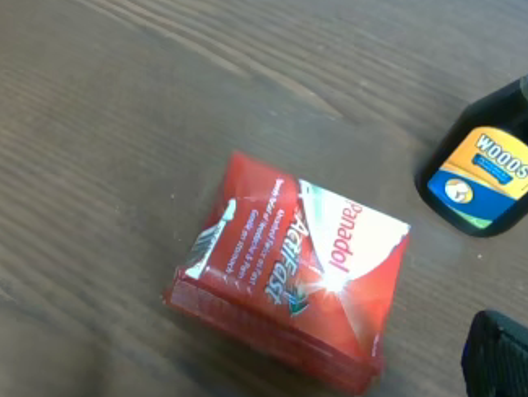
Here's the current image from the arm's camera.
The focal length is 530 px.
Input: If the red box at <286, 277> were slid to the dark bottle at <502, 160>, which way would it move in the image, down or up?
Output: Up.
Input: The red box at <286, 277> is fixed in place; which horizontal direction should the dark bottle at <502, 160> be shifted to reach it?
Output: Left.
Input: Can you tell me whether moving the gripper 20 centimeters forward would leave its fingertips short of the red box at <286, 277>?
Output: No.
